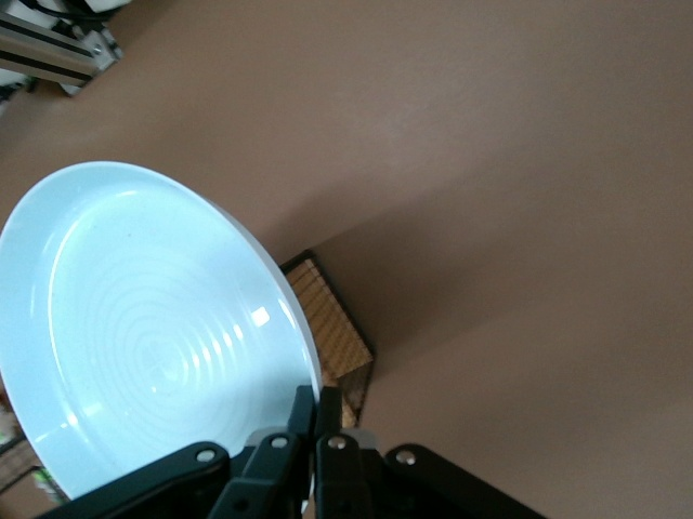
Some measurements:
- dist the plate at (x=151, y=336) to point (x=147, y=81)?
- 17 in
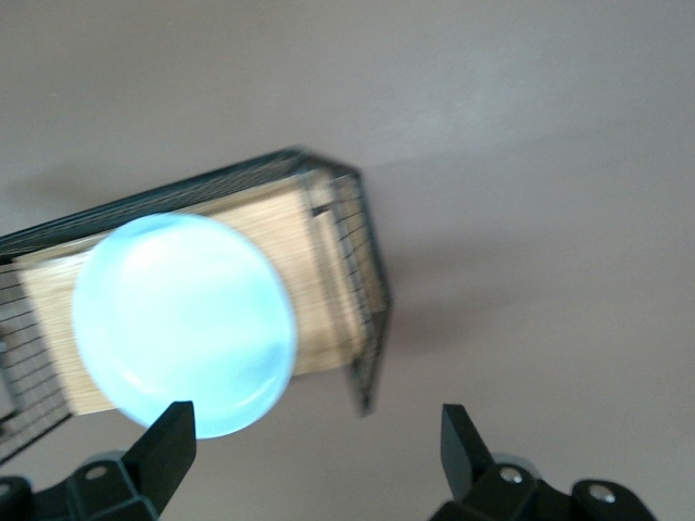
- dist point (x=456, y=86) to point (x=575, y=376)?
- 13 in
